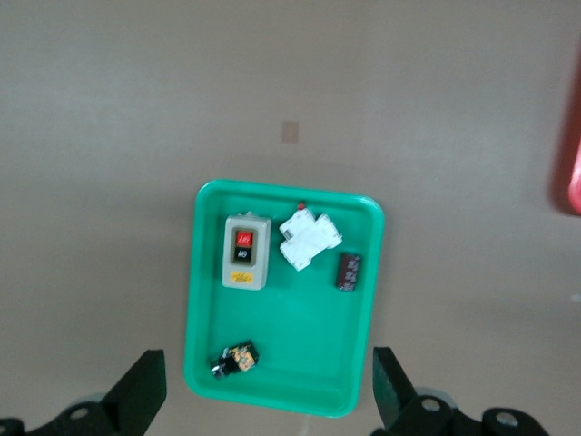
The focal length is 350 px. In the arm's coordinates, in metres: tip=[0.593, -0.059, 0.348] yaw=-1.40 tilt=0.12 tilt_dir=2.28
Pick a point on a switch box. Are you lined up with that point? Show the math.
Switch box: at (247, 232)
Going straight down, the gripper lands at: (309, 232)
Error right in the picture ≈ -0.082 m
Error up in the picture ≈ 0.004 m
Picture right, in the arm's axes = (cos(yaw), sin(yaw)) = (cos(-1.40), sin(-1.40)) = (0.170, -0.985)
Picture up, in the arm's axes = (-sin(yaw), cos(yaw)) = (0.985, 0.170)
Move = error right × picture right + error up × picture up = -0.082 × (0.170, -0.985) + 0.004 × (0.985, 0.170) = (-0.010, 0.081) m
Goal = tip + move = (0.593, -0.059) + (-0.010, 0.081) = (0.583, 0.022) m
Length of the move = √((-0.010)² + 0.081²) = 0.082 m
Lined up (within 0.02 m)? 0.082 ≥ 0.02, so no
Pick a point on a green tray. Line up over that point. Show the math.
Green tray: at (307, 327)
Going straight down, the gripper lands at: (309, 232)
Error right in the picture ≈ -0.007 m
Error up in the picture ≈ -0.152 m
Picture right, in the arm's axes = (cos(yaw), sin(yaw)) = (cos(-1.40), sin(-1.40)) = (0.170, -0.985)
Picture up, in the arm's axes = (-sin(yaw), cos(yaw)) = (0.985, 0.170)
Move = error right × picture right + error up × picture up = -0.007 × (0.170, -0.985) + (-0.152) × (0.985, 0.170) = (-0.151, -0.019) m
Goal = tip + move = (0.593, -0.059) + (-0.151, -0.019) = (0.442, -0.078) m
Length of the move = √((-0.151)² + (-0.019)²) = 0.152 m
Lined up to begin with (within 0.02 m)? 0.152 ≥ 0.02, so no
